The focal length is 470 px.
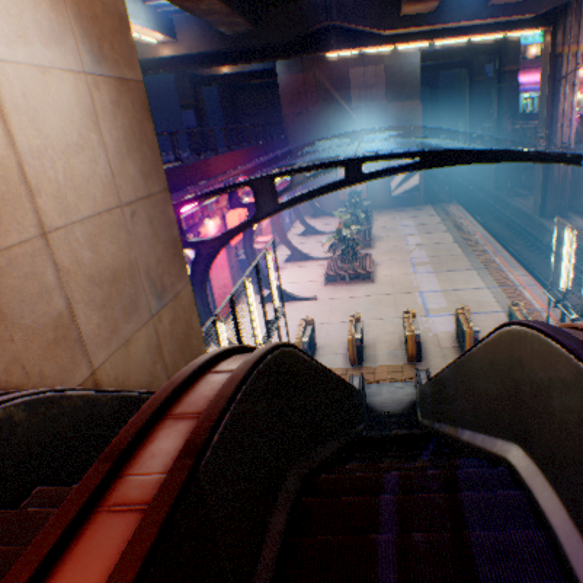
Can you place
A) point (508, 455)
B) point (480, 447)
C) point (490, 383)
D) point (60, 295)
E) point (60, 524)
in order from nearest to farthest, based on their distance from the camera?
1. point (60, 524)
2. point (508, 455)
3. point (490, 383)
4. point (480, 447)
5. point (60, 295)

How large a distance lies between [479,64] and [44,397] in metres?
62.1

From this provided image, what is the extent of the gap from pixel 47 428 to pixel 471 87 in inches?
2456

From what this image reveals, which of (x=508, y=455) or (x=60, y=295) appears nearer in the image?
(x=508, y=455)

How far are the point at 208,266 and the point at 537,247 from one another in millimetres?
24279

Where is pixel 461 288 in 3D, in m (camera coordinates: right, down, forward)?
(8.50, -0.10, 22.18)

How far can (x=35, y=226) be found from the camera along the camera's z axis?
4.68 metres

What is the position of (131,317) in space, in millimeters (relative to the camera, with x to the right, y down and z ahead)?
(-1965, 354, 6149)

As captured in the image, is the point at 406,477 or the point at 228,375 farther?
the point at 406,477

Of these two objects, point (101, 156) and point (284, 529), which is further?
point (101, 156)

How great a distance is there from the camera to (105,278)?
5683 millimetres

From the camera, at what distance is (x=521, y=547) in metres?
2.20

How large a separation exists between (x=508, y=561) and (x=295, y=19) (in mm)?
34172

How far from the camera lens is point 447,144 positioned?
18.4 m

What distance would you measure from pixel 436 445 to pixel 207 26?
107 ft

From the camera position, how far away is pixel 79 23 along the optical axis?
569 centimetres

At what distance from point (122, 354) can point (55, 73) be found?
307cm

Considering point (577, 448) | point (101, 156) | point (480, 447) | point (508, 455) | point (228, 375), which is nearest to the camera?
point (577, 448)

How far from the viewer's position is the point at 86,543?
1.50m

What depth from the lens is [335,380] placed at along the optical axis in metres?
6.18

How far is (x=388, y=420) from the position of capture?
13211 millimetres

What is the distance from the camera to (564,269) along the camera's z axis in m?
12.9

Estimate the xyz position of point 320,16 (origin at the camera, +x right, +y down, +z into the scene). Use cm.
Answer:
(209, -1734, 3050)
